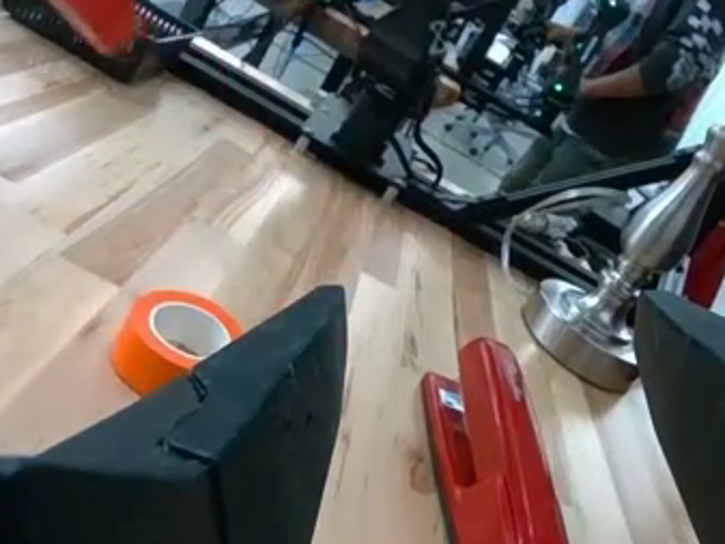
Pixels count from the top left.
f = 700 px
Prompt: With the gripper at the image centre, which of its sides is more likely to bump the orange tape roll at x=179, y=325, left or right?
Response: left

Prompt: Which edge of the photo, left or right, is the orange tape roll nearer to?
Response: left

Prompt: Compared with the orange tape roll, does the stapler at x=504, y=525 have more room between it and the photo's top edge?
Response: yes

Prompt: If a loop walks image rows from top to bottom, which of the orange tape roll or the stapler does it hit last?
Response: the stapler

